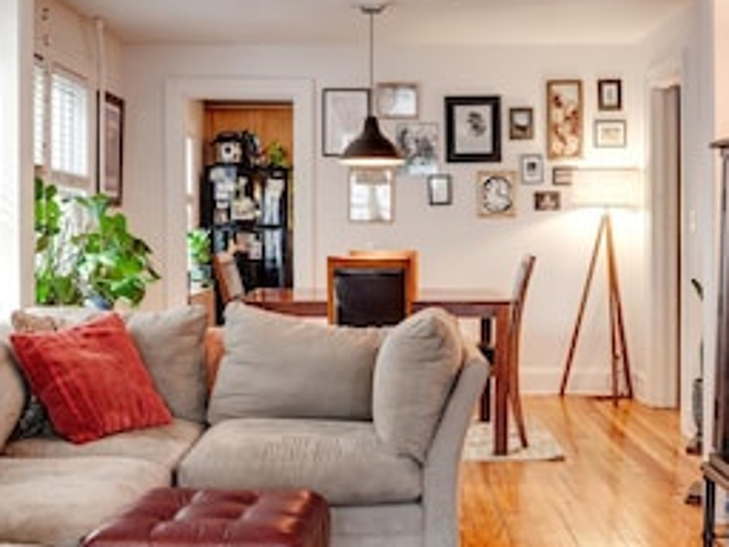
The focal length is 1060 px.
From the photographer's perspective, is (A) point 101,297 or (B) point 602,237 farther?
(B) point 602,237

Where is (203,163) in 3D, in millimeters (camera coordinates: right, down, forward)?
(-1355, -934, 8965)

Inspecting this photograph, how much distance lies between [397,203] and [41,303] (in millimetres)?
2946

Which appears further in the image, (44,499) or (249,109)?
(249,109)

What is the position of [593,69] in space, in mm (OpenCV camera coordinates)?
(1589, -1412, 7231)

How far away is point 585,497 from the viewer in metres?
4.57

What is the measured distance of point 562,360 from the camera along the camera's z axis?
7.39m

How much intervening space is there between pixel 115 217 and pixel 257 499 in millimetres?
2925

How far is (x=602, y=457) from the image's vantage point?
5.34m

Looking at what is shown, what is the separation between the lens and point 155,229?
733 centimetres

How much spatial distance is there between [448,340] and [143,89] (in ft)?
14.6

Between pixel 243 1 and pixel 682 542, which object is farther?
pixel 243 1

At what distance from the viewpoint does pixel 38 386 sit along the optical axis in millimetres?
3600

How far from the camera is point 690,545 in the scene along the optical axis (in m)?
3.90

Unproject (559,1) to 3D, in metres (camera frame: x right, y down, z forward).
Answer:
(1.08, -1.50, 5.74)

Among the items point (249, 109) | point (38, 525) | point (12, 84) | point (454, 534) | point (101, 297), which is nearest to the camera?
point (38, 525)

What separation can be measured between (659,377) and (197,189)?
4068 millimetres

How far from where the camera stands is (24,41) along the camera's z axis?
14.6 feet

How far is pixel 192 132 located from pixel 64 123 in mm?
2153

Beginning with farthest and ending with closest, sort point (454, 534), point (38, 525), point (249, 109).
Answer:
point (249, 109) → point (454, 534) → point (38, 525)

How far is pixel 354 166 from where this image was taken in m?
6.86

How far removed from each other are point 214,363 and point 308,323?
0.40 meters

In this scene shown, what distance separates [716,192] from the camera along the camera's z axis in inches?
172
